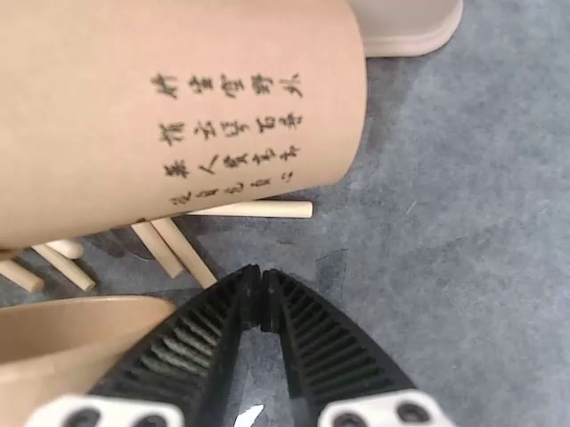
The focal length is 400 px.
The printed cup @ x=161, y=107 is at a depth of 0.082 m.
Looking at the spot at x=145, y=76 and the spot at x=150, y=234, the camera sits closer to the spot at x=145, y=76.
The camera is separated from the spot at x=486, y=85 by 0.149 m.
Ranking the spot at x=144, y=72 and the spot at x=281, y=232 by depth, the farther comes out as the spot at x=281, y=232.
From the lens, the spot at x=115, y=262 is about 0.147 m away.
